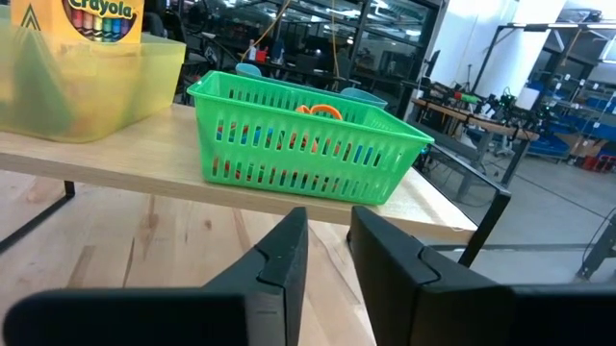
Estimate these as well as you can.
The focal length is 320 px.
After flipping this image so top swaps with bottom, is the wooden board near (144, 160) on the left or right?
Left.

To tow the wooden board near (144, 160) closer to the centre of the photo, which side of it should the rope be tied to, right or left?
Right.

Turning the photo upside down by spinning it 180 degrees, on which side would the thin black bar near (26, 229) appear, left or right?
Right.

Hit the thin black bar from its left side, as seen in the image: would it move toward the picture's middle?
Yes.

